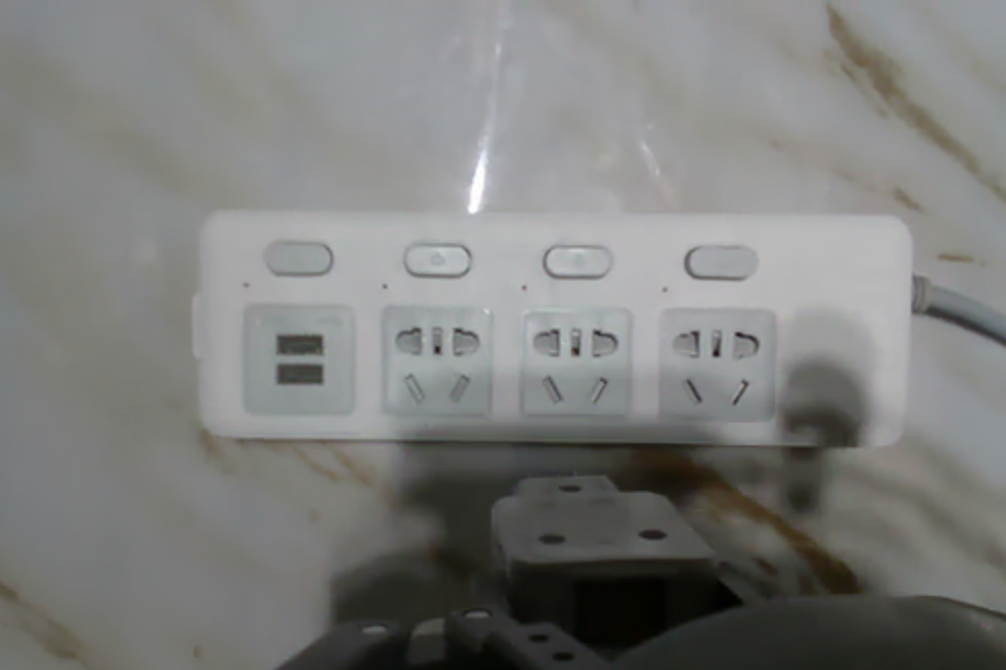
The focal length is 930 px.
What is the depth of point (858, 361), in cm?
27.7
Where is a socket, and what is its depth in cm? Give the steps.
Pixel: (720, 341)
Edges: (660, 365), (774, 365)
Apparent span = 774 − 660 = 114 px
Physical span ≈ 3.3 cm
Distance from the camera = focal length × physical span ÷ apparent span = 930 × 3.3 ÷ 114 = 26.9 cm
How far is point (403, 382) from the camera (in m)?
0.278
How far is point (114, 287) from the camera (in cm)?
31.1
